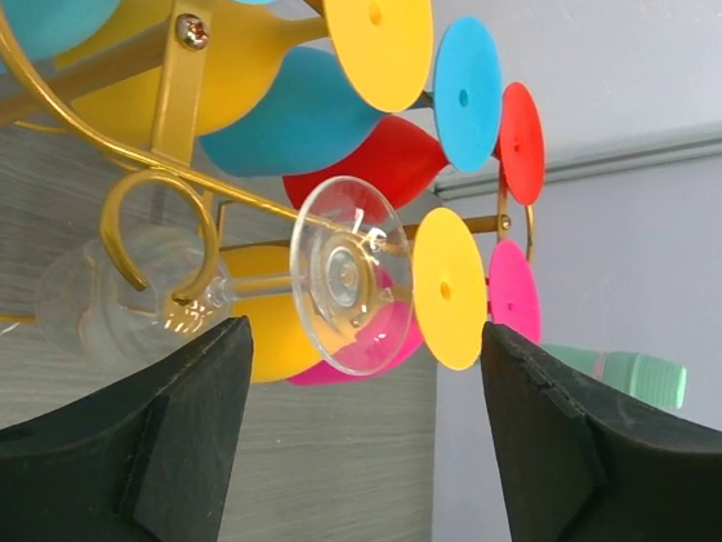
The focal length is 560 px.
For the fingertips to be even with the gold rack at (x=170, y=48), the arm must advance 6 cm.
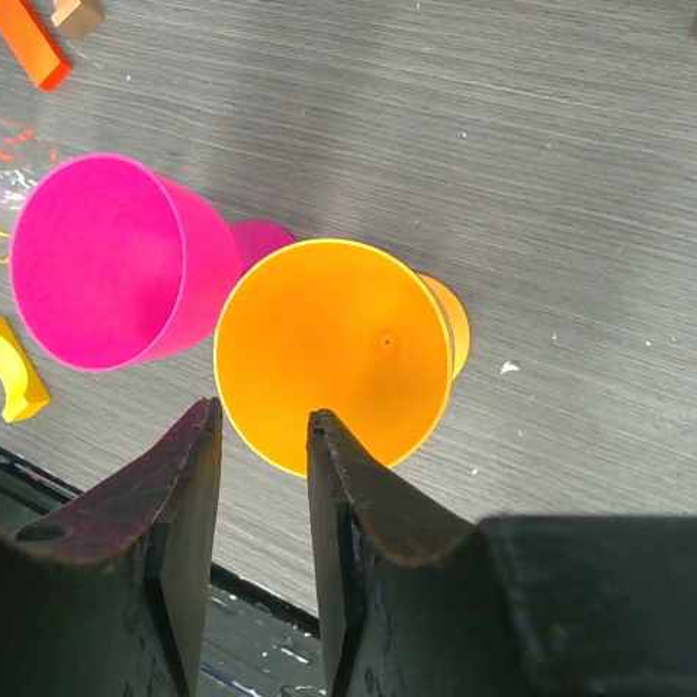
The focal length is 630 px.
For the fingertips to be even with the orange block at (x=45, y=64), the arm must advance 34 cm.
